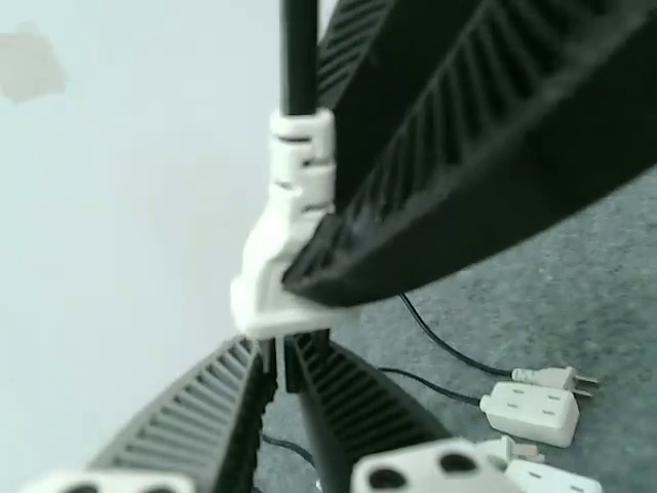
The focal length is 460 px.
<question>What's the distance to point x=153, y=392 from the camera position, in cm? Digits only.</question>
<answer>50.8</answer>
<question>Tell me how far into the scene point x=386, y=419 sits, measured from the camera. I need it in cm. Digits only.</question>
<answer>8.8</answer>
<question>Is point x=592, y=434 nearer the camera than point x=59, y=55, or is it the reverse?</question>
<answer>point x=592, y=434</answer>
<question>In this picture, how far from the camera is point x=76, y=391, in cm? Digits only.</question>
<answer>46.0</answer>
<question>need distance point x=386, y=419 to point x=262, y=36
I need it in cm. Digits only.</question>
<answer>59.8</answer>
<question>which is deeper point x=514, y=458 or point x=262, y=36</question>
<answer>point x=262, y=36</answer>
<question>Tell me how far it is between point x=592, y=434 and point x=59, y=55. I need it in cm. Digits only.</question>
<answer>54.3</answer>
